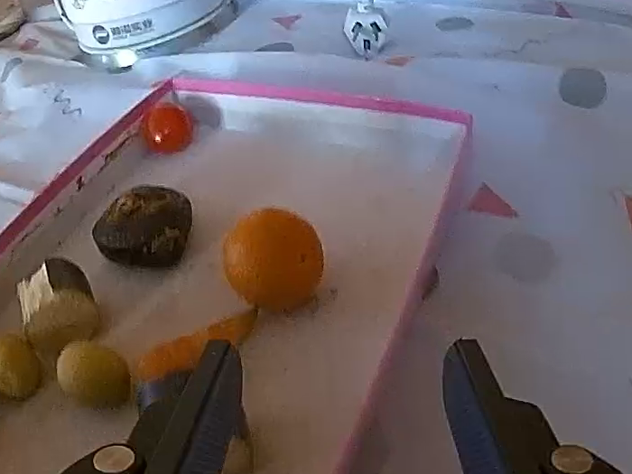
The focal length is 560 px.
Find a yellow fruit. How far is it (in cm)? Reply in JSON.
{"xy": [9, 362], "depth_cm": 18.2}
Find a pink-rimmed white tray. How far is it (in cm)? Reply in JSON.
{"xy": [370, 171], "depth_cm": 28.0}
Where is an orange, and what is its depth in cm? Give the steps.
Location: (270, 248)
Opposite edges: (273, 208), (273, 310)
Size in pixels = 310 - 208 = 102 px
Physical size ≈ 3.9 cm
Depth = focal length × physical size / size in pixels = 560 × 3.9 / 102 = 21.4 cm
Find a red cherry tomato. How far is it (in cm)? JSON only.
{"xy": [170, 125], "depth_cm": 30.1}
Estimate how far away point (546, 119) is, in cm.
30.9
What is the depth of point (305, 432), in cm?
17.7
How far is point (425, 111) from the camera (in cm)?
27.2
